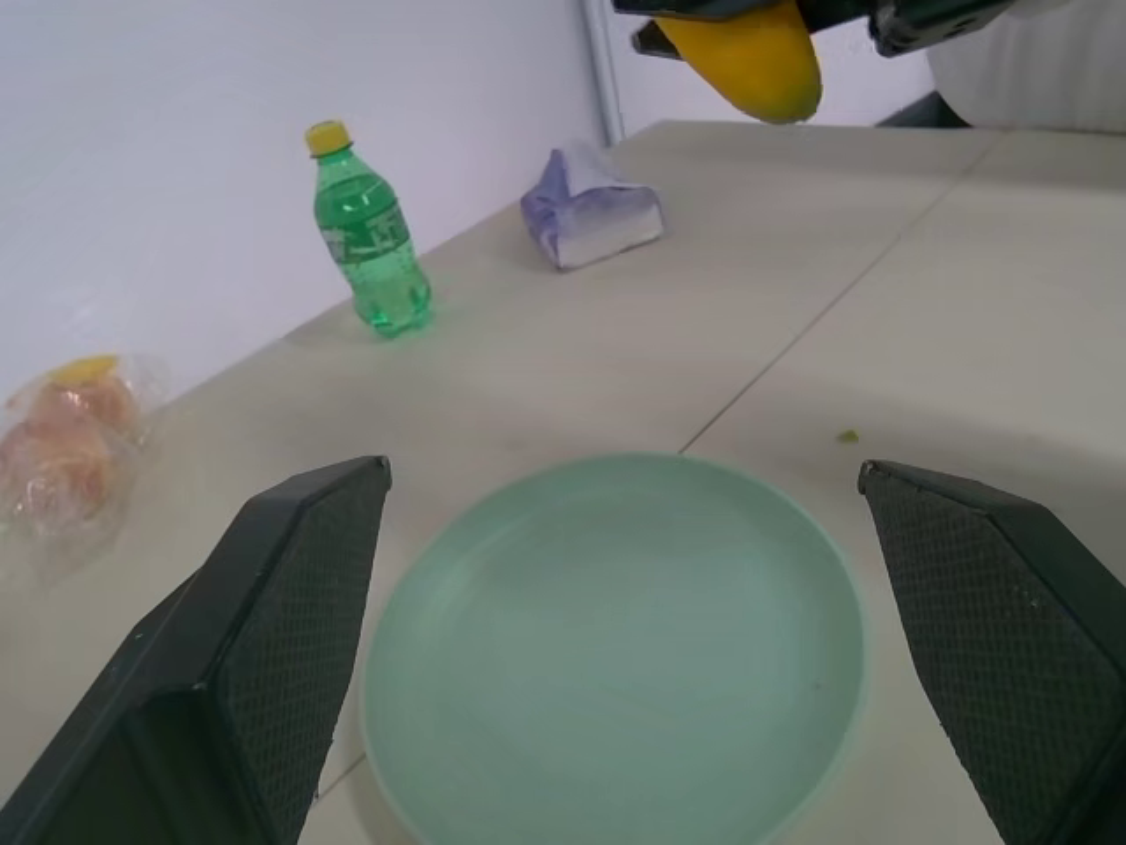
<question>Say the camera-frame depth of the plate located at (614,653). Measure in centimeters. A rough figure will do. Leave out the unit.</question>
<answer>28</answer>
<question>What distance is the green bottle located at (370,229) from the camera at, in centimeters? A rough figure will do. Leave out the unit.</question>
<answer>51</answer>
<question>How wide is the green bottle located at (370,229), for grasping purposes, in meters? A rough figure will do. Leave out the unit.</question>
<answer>0.06</answer>
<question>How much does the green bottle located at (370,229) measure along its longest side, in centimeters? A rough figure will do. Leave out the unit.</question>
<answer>16</answer>
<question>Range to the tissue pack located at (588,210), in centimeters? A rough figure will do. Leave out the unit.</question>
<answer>56</answer>
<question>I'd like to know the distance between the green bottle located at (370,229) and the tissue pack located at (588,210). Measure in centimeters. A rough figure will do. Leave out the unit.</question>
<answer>17</answer>
